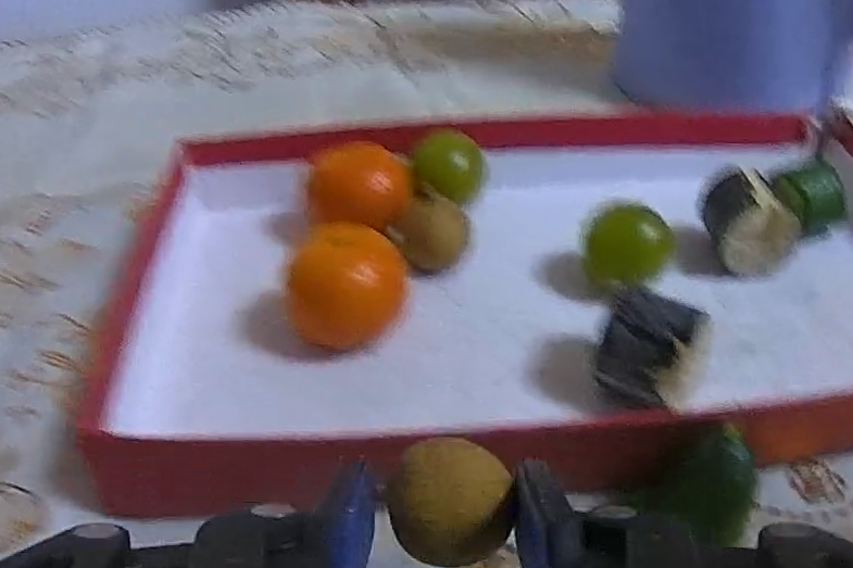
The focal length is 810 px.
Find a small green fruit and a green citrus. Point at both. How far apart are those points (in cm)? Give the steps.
Small green fruit: at (709, 487), depth ≈ 19.5 cm
Green citrus: at (450, 163), depth ≈ 33.8 cm
Difference in the image plane ≈ 12.1 cm
Depth difference = 33.8 - 19.5 = 14.3 cm
Straight-line distance = √(difference in the image plane² + depth difference²) = √(12.1² + 14.3²) = 18.7 cm
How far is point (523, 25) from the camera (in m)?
0.598
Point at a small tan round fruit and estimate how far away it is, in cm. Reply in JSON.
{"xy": [452, 499], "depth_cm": 13.2}
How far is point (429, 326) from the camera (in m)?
0.289
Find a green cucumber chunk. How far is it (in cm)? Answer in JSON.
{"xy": [817, 192], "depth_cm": 32.4}
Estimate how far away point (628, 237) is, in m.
0.292
